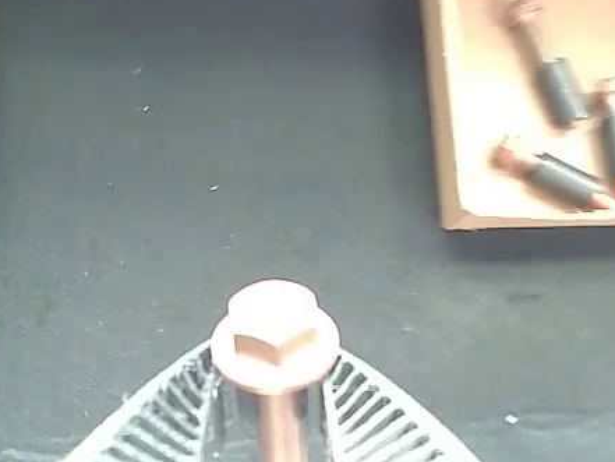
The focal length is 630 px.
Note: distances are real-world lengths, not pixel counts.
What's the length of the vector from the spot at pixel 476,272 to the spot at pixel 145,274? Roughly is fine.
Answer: 16 cm
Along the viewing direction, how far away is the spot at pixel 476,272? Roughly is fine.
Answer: 32 cm
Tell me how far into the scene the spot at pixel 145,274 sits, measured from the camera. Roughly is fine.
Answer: 30 cm
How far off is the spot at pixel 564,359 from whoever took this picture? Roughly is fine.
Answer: 31 cm
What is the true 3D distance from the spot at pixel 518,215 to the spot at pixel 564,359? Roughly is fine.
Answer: 8 cm
